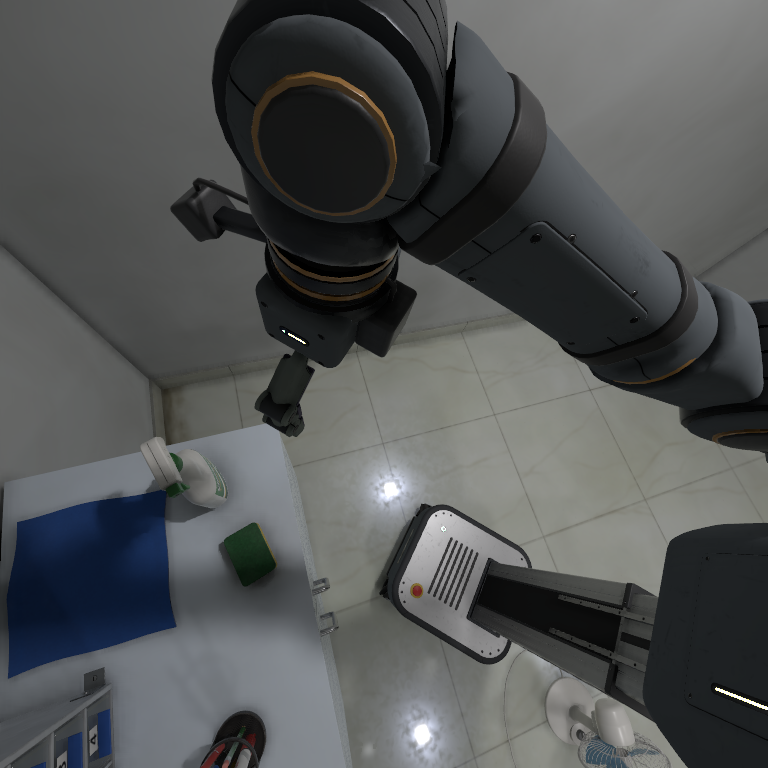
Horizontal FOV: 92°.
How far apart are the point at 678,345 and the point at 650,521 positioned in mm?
2096

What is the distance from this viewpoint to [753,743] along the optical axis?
0.32 meters

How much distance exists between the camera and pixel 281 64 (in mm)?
89

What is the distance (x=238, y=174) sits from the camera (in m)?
0.85

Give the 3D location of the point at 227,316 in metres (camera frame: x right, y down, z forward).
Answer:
(-0.563, -0.243, 1.335)

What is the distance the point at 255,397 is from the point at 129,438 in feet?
1.77

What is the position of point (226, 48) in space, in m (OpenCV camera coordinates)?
(-0.039, -0.083, 0.092)

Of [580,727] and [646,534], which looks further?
[646,534]

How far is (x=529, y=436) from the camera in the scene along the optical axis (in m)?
1.88

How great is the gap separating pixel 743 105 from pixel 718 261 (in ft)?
4.66

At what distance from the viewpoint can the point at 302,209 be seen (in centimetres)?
12.8

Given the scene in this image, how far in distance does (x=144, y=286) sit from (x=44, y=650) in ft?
2.89

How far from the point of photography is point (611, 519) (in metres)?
1.78

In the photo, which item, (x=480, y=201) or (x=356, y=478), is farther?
(x=356, y=478)

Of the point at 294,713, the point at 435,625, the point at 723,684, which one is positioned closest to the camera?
the point at 723,684

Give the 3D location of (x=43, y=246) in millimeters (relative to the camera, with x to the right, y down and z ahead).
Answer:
(-810, -327, 882)

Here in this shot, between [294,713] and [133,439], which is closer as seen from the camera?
[294,713]

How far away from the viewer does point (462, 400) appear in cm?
189.2

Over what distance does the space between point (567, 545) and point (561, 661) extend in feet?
3.29

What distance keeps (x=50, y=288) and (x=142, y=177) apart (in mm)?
468

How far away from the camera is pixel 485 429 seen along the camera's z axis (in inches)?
72.90

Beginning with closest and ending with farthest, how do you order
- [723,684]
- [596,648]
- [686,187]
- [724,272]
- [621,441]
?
[723,684]
[596,648]
[686,187]
[621,441]
[724,272]

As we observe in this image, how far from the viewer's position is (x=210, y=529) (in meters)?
0.72
